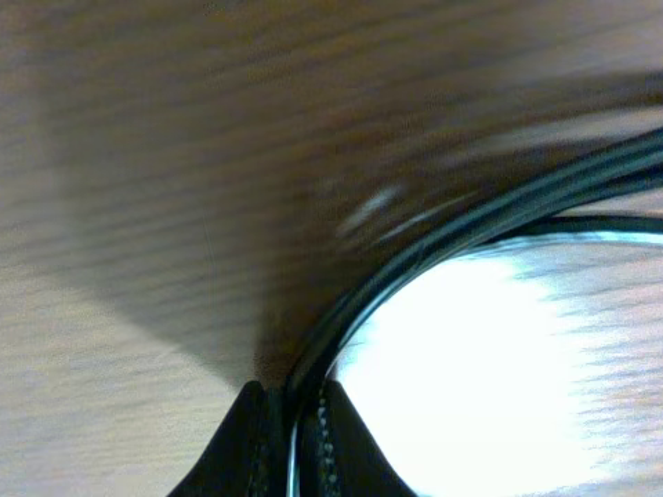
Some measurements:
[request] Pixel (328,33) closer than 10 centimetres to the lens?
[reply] yes
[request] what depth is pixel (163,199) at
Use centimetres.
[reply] about 7.4 centimetres
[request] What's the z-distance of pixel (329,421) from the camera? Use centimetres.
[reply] about 7.5 centimetres
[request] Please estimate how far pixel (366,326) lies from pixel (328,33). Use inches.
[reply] about 2.0 inches
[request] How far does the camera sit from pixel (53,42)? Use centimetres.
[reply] about 6.2 centimetres
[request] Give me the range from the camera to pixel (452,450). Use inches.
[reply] about 4.0 inches
